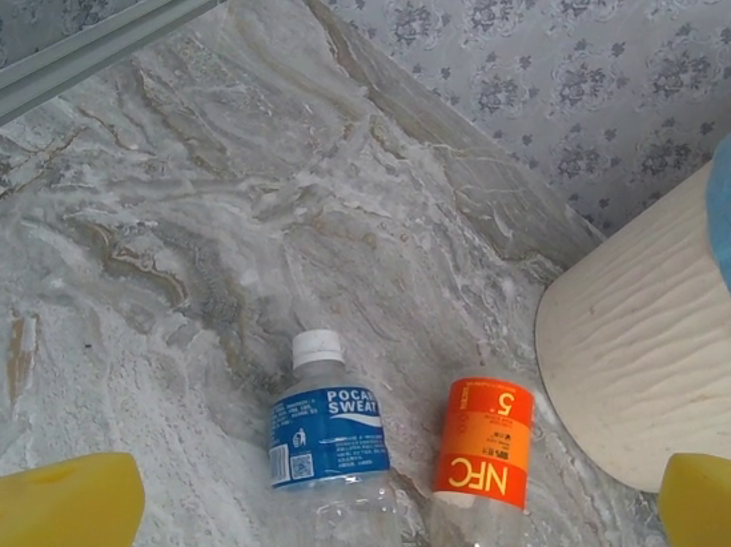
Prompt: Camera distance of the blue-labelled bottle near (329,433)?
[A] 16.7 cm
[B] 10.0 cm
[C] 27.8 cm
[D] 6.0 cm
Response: [C] 27.8 cm

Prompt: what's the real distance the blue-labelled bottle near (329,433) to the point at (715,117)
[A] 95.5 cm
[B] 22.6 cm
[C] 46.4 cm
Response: [C] 46.4 cm

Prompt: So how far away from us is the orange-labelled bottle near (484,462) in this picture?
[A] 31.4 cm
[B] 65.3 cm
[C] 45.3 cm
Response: [A] 31.4 cm

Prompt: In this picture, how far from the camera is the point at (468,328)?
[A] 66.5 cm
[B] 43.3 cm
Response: [B] 43.3 cm

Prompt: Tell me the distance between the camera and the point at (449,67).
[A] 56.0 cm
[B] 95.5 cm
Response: [A] 56.0 cm

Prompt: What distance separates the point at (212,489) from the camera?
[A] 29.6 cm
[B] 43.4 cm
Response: [A] 29.6 cm

